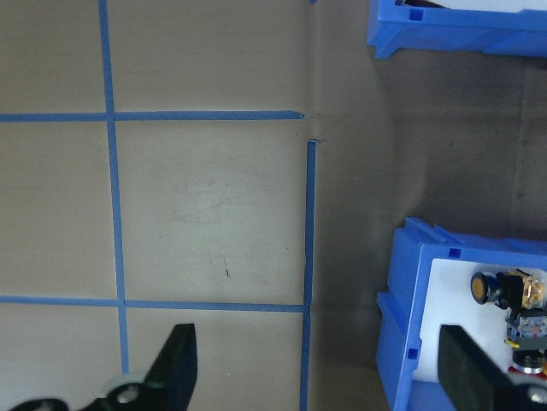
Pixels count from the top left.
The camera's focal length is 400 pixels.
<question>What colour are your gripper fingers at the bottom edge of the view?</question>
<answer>Your gripper fingers are black.</answer>
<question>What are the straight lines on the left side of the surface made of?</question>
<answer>Strips of blue tape</answer>
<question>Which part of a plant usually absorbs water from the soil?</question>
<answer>The roots</answer>
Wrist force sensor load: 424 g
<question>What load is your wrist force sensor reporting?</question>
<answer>Your wrist force sensor is reporting 424 g.</answer>
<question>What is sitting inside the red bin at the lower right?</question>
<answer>The bin at the lower right is blue, not red, and it holds a small device with wheel-like parts.</answer>
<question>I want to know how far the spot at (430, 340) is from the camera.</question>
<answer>46.6 centimetres</answer>
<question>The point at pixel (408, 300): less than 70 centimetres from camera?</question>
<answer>yes</answer>
